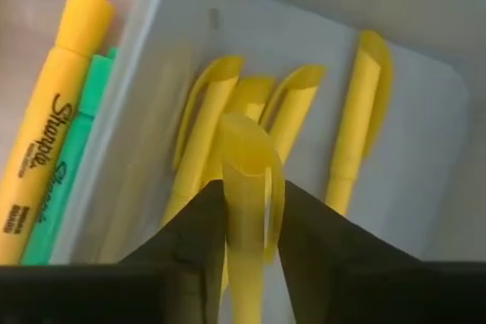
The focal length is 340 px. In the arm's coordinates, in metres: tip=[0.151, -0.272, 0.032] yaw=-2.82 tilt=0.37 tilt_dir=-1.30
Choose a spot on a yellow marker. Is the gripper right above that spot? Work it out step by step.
Yellow marker: pixel (247, 173)
Going straight down, the gripper lands at: (252, 195)
Offset right in the image ≈ -0.003 m
Offset up in the image ≈ 0.009 m
Image right, in the arm's axes = (cos(yaw), sin(yaw)) = (cos(-2.82), sin(-2.82)) = (-0.949, -0.316)
Image up, in the arm's axes = (-sin(yaw), cos(yaw)) = (0.316, -0.949)
Move = offset right × image right + offset up × image up = -0.003 × (-0.949, -0.316) + 0.009 × (0.316, -0.949) = (0.006, -0.008) m
Target = tip + move = (0.151, -0.272) + (0.006, -0.008) = (0.157, -0.280) m
Length of the move = √(0.006² + (-0.008)²) = 0.010 m
Lined up (within 0.02 m)? 0.010 < 0.02, so yes
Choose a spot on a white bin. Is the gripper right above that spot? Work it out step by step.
White bin: pixel (432, 103)
Going straight down, the gripper lands at: (252, 195)
Offset right in the image ≈ 0.083 m
Offset up in the image ≈ 0.034 m
Image right, in the arm's axes = (cos(yaw), sin(yaw)) = (cos(-2.82), sin(-2.82)) = (-0.949, -0.316)
Image up, in the arm's axes = (-sin(yaw), cos(yaw)) = (0.316, -0.949)
Move = offset right × image right + offset up × image up = 0.083 × (-0.949, -0.316) + 0.034 × (0.316, -0.949) = (-0.068, -0.058) m
Target = tip + move = (0.151, -0.272) + (-0.068, -0.058) = (0.083, -0.330) m
Length of the move = √((-0.068)² + (-0.058)²) = 0.089 m
Lined up (within 0.02 m)? 0.089 ≥ 0.02, so no
